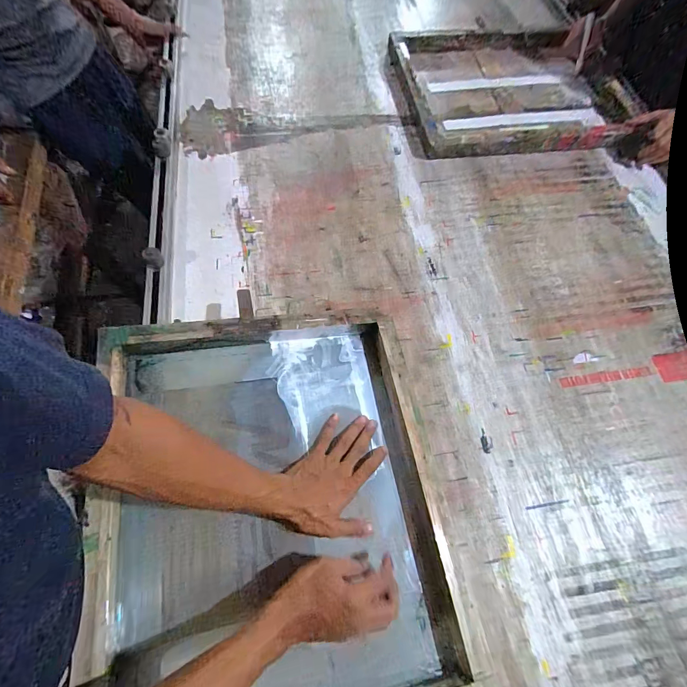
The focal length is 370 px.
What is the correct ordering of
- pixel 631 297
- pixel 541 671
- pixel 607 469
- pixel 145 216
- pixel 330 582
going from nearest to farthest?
1. pixel 330 582
2. pixel 541 671
3. pixel 607 469
4. pixel 631 297
5. pixel 145 216

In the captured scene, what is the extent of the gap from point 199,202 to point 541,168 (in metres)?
0.80

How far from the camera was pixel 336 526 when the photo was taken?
499 mm

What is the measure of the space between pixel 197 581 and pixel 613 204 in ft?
3.53

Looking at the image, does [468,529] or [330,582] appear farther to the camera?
[468,529]

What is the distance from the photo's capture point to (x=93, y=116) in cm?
99.2

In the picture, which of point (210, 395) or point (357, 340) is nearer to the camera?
point (210, 395)

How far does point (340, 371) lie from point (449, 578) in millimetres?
335

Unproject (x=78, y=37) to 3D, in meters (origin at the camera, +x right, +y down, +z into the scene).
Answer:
(-0.639, -0.737, 0.886)

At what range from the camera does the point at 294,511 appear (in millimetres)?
474

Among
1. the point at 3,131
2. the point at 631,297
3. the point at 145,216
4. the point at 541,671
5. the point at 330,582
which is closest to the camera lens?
the point at 330,582

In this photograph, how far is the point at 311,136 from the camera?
0.90 m

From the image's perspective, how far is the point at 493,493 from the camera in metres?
0.57

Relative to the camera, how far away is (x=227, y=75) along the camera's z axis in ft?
3.13

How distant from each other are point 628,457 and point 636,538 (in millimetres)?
120

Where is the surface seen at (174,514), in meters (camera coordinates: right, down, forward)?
(-0.230, 0.234, 0.502)

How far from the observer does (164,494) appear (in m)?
0.37

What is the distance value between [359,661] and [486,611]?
0.18 meters

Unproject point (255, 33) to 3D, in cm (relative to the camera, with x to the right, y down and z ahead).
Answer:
(-25.3, -89.1, 105.8)

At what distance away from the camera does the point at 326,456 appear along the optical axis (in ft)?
1.81

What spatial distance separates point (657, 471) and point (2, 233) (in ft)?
4.42

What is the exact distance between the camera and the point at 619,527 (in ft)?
1.83

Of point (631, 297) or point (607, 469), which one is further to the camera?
point (631, 297)
